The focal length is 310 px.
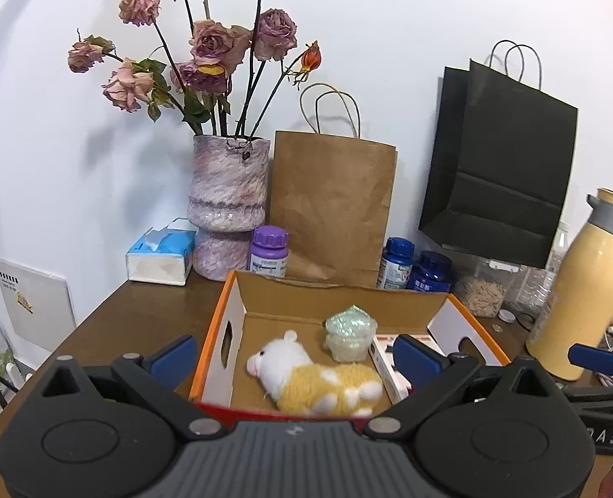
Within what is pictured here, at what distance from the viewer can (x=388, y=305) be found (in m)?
0.431

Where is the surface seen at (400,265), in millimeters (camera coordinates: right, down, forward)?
(169, 29, 535)

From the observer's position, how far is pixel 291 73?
0.302 metres

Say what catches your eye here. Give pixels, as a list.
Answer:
- small clear plastic cup [350,337]
- open cardboard box [232,316]

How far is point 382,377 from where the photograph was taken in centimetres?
33.0

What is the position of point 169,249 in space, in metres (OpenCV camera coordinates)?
(-0.219, -0.001, 0.458)

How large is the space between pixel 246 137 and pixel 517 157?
1.475 feet

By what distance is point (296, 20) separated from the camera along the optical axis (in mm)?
447

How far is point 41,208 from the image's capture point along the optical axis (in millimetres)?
582

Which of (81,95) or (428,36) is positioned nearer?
(428,36)

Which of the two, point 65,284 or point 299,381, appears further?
point 65,284

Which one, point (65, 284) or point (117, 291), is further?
point (65, 284)

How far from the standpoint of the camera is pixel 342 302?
425mm

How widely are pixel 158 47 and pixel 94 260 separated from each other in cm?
52.2

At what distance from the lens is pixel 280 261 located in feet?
1.577

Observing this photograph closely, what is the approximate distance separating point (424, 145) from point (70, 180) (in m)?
0.787

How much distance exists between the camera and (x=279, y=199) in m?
0.518

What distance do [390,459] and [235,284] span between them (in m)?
0.351
